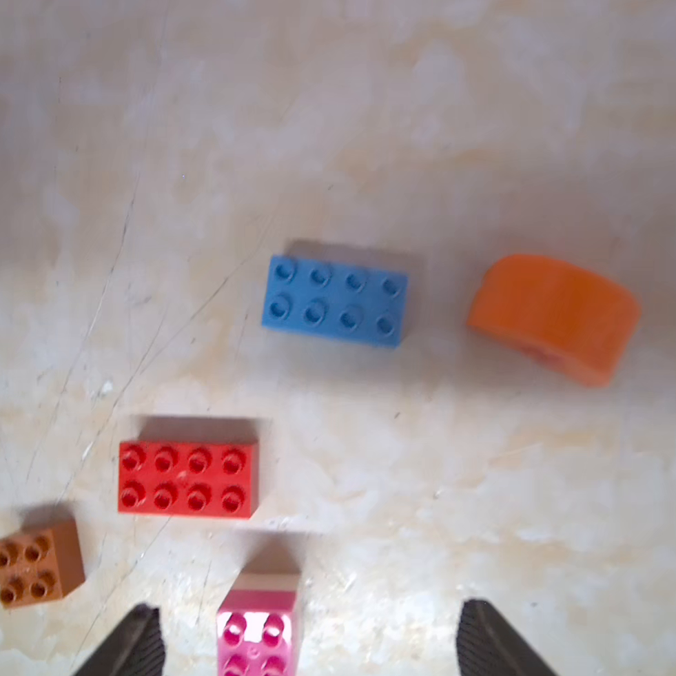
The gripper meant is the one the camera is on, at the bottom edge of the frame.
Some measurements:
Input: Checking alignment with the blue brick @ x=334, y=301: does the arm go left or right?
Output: right
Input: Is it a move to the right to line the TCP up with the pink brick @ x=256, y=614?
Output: no
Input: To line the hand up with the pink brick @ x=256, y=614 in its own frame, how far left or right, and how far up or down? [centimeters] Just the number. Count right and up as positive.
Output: [-2.1, -7.9]
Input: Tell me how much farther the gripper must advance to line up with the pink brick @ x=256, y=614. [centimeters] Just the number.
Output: 6.8
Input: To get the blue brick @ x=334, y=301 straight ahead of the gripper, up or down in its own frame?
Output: up
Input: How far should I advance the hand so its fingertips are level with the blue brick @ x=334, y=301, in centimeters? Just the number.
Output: 14.2
